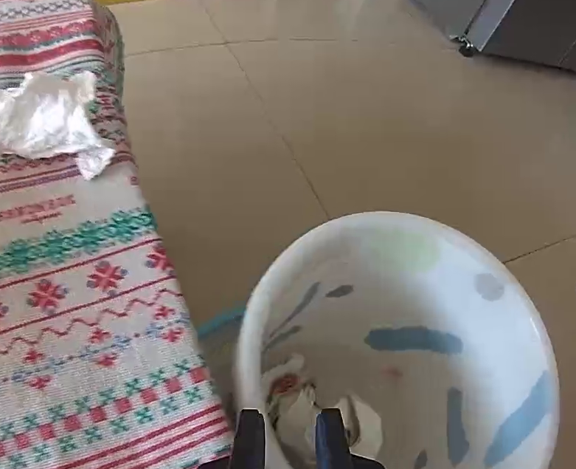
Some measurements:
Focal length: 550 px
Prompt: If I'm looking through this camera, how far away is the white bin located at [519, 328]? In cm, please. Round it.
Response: 25 centimetres

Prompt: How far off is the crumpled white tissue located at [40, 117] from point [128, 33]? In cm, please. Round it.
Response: 73 centimetres

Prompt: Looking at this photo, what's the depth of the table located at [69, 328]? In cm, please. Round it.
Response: 17 centimetres

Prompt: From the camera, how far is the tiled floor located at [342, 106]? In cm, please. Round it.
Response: 82 centimetres

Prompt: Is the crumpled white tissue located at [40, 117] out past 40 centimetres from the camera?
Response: no

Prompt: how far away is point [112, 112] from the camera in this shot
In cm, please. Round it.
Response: 25 centimetres

